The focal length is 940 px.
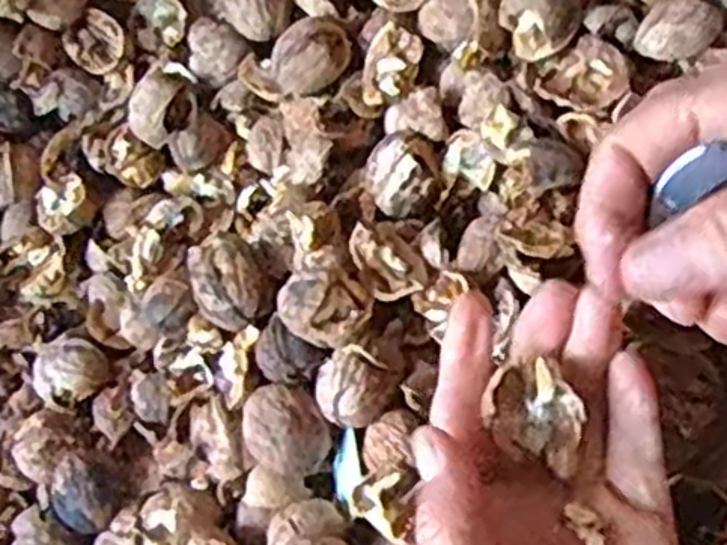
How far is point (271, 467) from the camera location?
35.3 centimetres

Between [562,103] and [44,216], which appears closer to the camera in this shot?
[562,103]

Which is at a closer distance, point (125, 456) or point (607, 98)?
point (607, 98)

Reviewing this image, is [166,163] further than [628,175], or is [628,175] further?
[166,163]

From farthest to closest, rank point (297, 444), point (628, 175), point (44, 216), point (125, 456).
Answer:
point (44, 216)
point (125, 456)
point (297, 444)
point (628, 175)

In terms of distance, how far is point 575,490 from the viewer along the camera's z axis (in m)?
0.279

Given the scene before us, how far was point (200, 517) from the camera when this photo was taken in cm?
37.3

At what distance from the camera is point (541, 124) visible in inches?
14.02

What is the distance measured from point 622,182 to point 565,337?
0.206 ft

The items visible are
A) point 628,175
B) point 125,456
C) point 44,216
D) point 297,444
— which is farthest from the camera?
point 44,216

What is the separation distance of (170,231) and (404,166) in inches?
4.83

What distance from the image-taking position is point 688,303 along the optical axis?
236mm

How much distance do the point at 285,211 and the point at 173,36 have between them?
0.148 metres

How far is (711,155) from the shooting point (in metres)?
0.237

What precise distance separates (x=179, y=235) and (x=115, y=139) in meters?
0.067

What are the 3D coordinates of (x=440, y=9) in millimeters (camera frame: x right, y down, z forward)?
(32, -109, 388)

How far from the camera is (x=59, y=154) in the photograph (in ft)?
1.507

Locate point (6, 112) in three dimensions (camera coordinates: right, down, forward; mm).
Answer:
(-181, -82, 477)

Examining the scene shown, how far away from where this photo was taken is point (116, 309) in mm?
432

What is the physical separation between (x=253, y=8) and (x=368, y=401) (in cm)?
19.7

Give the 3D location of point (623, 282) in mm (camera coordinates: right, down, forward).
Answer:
(65, 2, 235)

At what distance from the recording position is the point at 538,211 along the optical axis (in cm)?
33.9

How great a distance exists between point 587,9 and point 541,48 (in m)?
0.025
